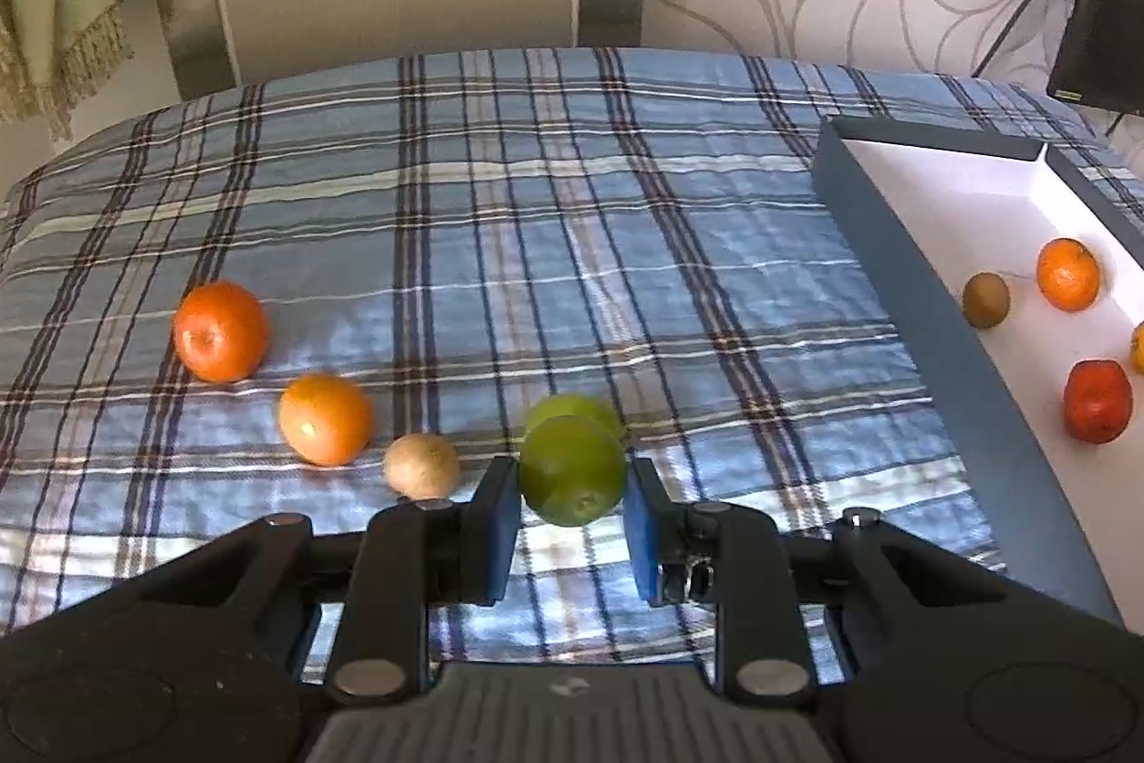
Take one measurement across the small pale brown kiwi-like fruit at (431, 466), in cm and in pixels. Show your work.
Actual size: about 2.5 cm
Opposite edges: (383, 466), (460, 466)
Size in pixels = 460 - 383 = 77 px
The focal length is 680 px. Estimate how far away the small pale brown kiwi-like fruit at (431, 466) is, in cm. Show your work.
Depth = focal length * actual size / size in pixels = 680 * 2.5 / 77 = 22.1 cm
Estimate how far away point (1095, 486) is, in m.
0.206
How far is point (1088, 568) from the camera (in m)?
0.142
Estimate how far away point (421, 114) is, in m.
0.388
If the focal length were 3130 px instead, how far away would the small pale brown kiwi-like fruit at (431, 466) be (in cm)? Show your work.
Depth = focal length * actual size / size in pixels = 3130 * 2.5 / 77 = 101.6 cm
